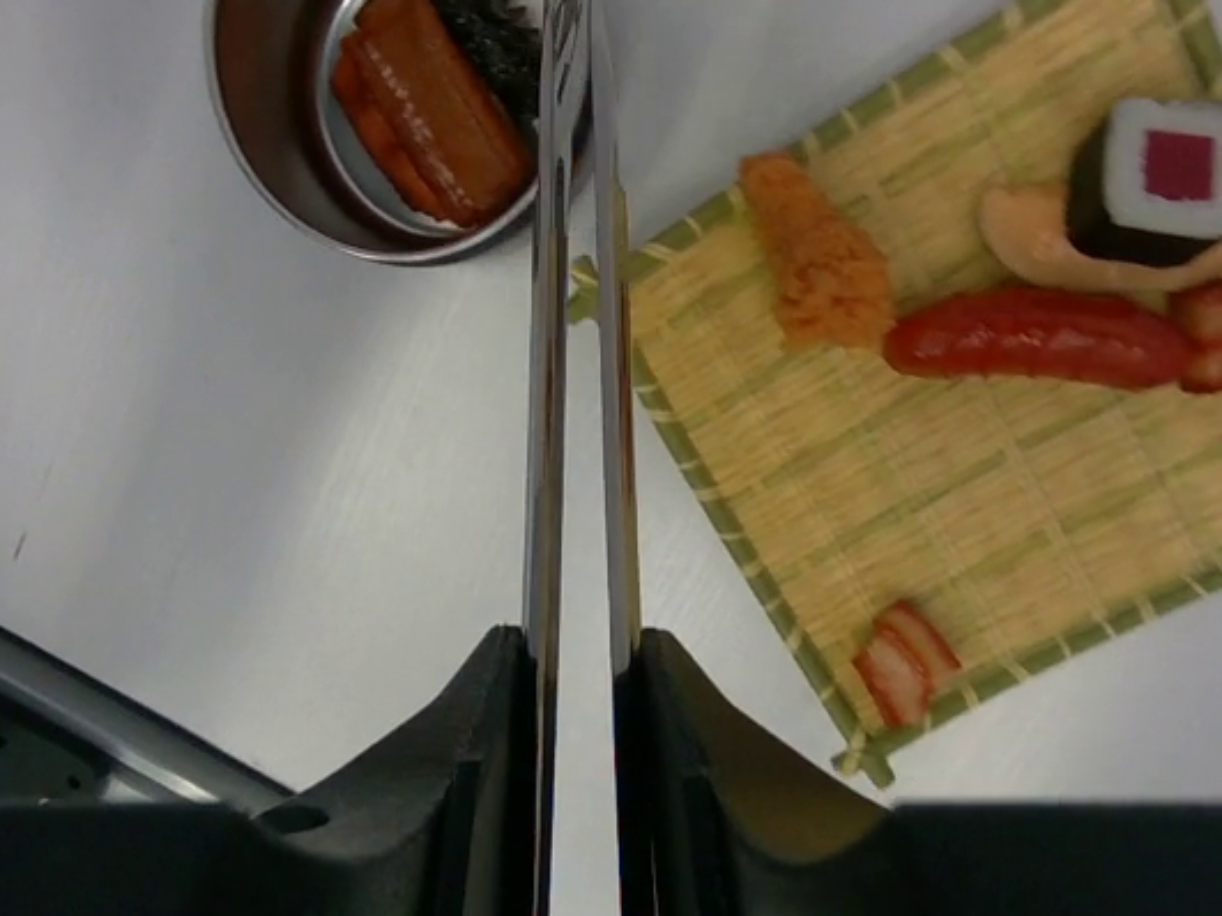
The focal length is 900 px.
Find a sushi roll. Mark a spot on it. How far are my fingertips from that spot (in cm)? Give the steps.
Where the fingertips would meet: at (580, 650), depth ≈ 14.9 cm
Sushi roll: at (1163, 176), depth ≈ 26.4 cm
Forward = object depth - fingertip depth = 26.4 - 14.9 = 11.5 cm
Right of the fingertips ≈ 17.1 cm
Down from the fingertips ≈ -12.5 cm
Distance = sqrt(forward^2 + right^2 + down^2) = sqrt(11.5^2 + 17.1^2 + (-12.5)^2) = 24.1 cm
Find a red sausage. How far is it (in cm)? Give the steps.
Position in the image: (1004, 332)
Edge pixels: (897, 327), (1191, 344)
Size in pixels = sqrt((1191 - 897)^2 + (344 - 327)^2) = 294 px
Real size ≈ 9.3 cm
Distance = focal length * real size / size in pixels = 900 * 9.3 / 294 = 28.5 cm
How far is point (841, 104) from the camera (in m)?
0.30
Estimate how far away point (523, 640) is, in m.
0.14
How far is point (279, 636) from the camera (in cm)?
39.0
